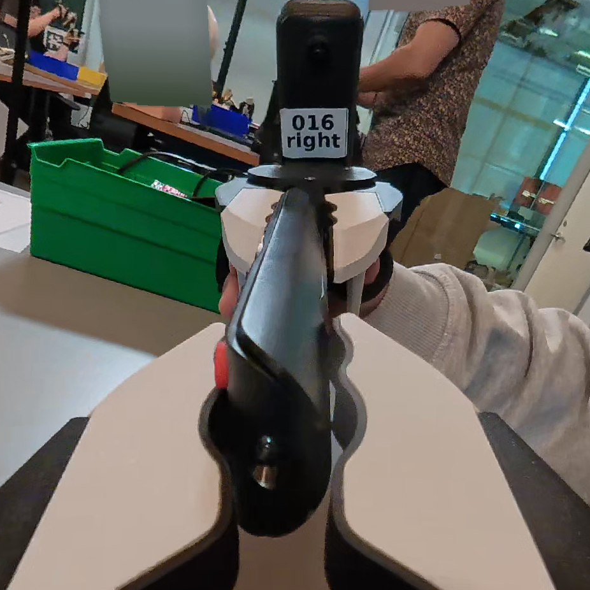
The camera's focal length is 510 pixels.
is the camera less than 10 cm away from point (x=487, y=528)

yes

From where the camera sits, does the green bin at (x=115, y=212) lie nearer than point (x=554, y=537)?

no

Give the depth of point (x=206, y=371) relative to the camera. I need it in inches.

4.1 in

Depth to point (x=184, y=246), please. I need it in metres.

0.503 m

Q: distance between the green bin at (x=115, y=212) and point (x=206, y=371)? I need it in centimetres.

42.3 cm

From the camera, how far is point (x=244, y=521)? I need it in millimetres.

98 mm

